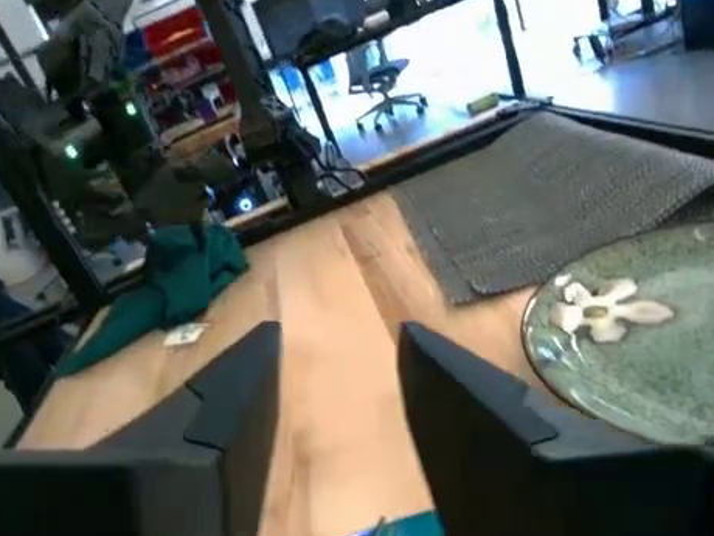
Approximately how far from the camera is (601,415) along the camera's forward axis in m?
0.269

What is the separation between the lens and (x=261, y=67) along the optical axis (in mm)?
676

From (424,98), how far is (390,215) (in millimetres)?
4050

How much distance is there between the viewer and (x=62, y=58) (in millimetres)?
450

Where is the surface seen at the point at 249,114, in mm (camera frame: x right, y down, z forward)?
(-148, -210, 674)

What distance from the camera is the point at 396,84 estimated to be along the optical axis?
14.195ft

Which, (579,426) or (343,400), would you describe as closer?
(579,426)

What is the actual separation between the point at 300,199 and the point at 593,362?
52.8 cm

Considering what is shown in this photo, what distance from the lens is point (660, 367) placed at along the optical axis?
29.3 centimetres

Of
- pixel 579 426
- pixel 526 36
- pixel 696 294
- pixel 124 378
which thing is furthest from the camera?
pixel 526 36

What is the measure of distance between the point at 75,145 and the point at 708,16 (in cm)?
430.7

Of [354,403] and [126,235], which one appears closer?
[354,403]

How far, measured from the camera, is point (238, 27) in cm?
64.0

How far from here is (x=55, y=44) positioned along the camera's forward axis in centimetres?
44.8

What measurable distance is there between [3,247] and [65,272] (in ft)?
13.099

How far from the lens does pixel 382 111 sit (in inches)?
170.90

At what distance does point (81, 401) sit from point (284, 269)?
27.4cm

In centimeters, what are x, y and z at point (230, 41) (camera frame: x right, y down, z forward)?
(-16.5, -29.5, 63.7)

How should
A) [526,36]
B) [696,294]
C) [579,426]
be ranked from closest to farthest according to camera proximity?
1. [579,426]
2. [696,294]
3. [526,36]

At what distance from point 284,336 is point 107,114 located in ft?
0.935

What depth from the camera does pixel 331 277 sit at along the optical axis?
564 mm

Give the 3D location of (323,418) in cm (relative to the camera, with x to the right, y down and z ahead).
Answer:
(-2.5, 10.9, 36.3)

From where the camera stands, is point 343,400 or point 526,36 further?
point 526,36
